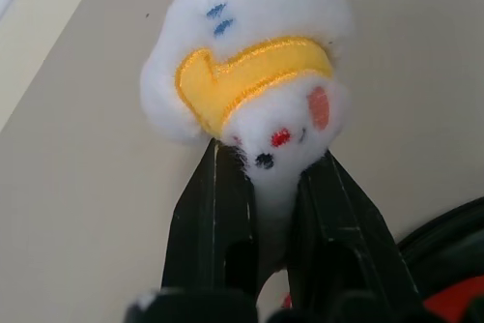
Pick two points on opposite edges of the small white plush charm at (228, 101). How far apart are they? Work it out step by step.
True size ≈ 4.3 cm
Opposite edges: (145, 65), (329, 145)
Size in the image = √((329 − 145)² + (145 − 65)²) = 201 px
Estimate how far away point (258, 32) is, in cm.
7.2
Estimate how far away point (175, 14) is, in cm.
7.8
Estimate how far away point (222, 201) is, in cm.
6.2
